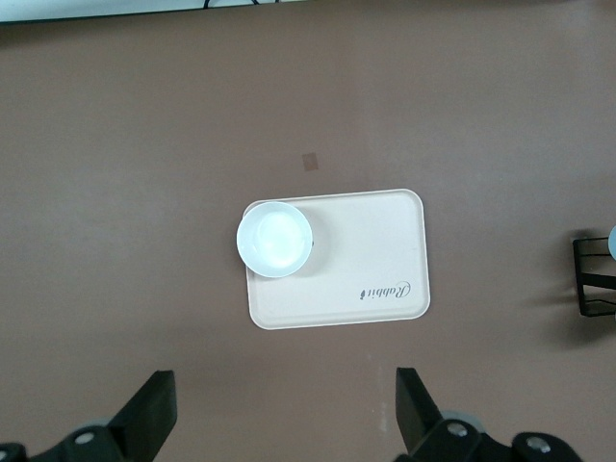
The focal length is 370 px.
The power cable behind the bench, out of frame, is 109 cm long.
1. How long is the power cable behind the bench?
109 cm
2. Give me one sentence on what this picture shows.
A top-down view of a brown surface with a white Rabbit-branded tray holding a pale round bowl or cup, a black rack at the right edge, and dark robot parts at the bottom.
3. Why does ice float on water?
Ice is less dense than liquid water because water expands as it freezes.
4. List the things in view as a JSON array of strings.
["white tray", "pale round bowl or cup", "black rack", "light blue round object", "small brown square patch", "black gripper parts", "brown surface"]
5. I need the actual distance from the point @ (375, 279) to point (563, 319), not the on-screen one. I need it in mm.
~325 millimetres
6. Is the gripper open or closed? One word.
Open
